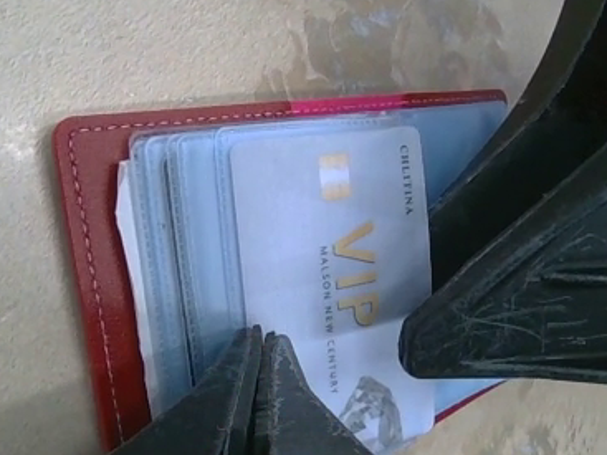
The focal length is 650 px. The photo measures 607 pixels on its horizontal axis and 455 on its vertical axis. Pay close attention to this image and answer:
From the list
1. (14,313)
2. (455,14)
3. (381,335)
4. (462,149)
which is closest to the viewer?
(14,313)

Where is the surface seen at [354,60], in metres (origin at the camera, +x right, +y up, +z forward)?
(0.015, 0.049, 0.191)

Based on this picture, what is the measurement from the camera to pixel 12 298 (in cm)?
12.7

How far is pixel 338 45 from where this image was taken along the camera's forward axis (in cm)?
18.7

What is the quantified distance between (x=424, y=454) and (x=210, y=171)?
0.124m

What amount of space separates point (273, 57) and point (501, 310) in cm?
8.7

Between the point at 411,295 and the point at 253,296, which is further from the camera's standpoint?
the point at 411,295

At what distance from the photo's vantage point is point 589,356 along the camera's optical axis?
147 mm

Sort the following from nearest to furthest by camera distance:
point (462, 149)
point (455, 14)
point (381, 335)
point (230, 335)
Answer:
point (230, 335), point (381, 335), point (462, 149), point (455, 14)

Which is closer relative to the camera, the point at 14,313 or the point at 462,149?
the point at 14,313

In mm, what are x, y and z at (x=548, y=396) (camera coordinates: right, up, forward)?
(100, -69, 261)

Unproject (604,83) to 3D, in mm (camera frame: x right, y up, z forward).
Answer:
(81, 39, 174)

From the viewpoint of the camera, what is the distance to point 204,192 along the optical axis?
5.61 inches

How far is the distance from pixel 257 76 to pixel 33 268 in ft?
0.243

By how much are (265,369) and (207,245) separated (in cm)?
3.7

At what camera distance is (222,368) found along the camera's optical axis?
0.117 m

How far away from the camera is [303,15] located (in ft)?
0.586

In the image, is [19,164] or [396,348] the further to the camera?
[396,348]

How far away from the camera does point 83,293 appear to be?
13.5 centimetres

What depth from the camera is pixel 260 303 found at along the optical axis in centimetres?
15.0

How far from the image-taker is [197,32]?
0.513ft

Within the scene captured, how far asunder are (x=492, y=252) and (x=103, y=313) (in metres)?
0.085
